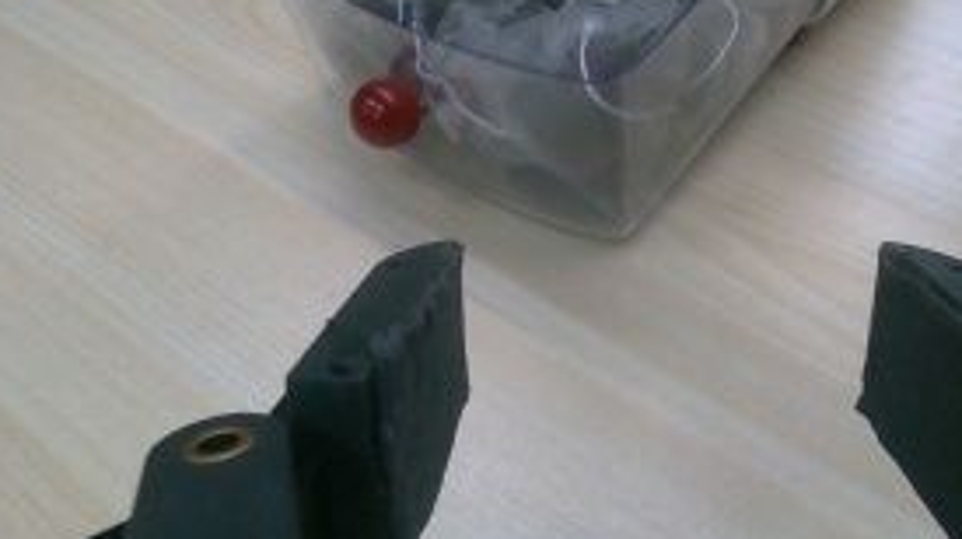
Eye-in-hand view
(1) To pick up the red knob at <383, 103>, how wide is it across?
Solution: 17 millimeters
